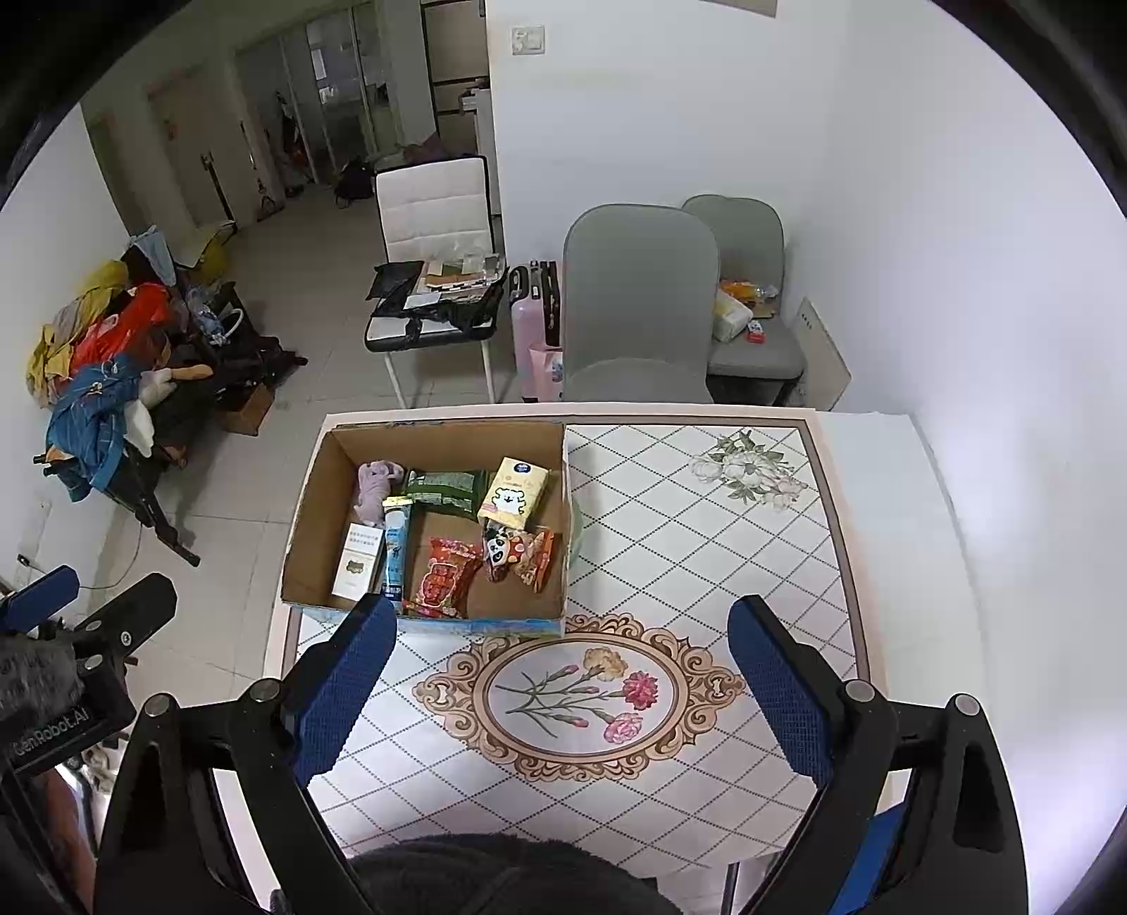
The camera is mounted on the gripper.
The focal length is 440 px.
Measured from the camera, the farther of the open cardboard box @ (310, 521) and the table @ (705, 521) is the table.
The camera's distance to the red snack bag @ (442, 579) comes out to 52.9 cm.
The span of the yellow tissue pack @ (515, 493) from edge to edge is 7.0 cm.
The straight-line distance between the purple plush toy @ (374, 484) and the yellow tissue pack @ (515, 493) is 20.6 cm.
The depth of the white chair @ (432, 209) is 129.5 cm.
